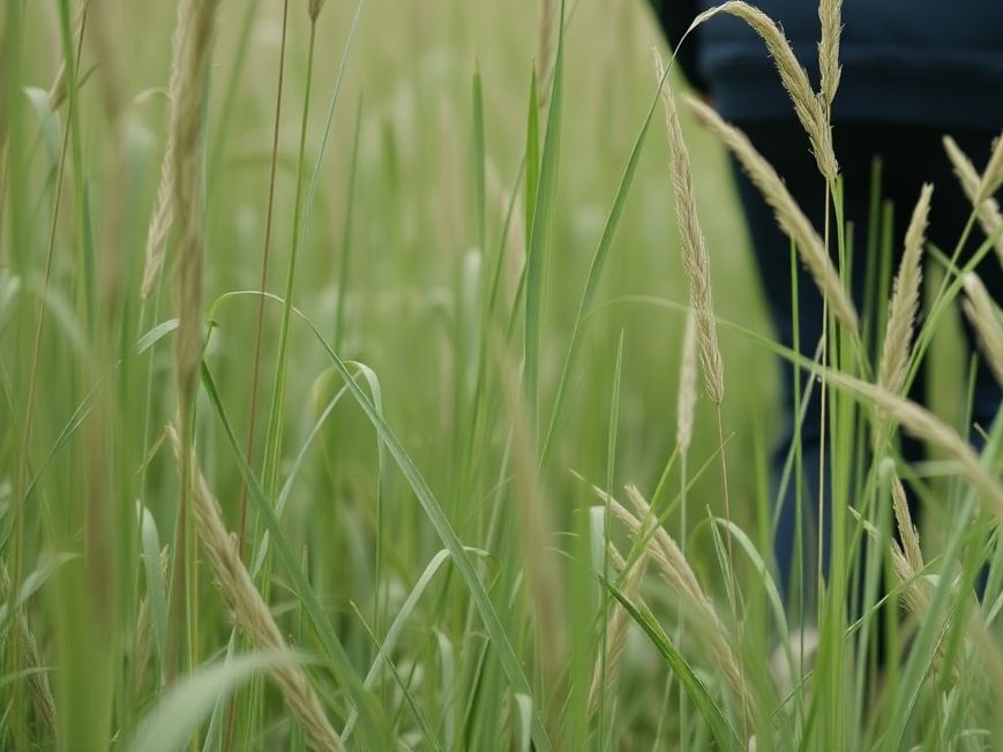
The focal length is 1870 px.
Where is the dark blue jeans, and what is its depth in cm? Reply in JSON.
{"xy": [943, 231], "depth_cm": 242.9}
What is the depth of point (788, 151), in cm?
238.8
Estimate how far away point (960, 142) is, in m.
2.316
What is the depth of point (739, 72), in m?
2.313
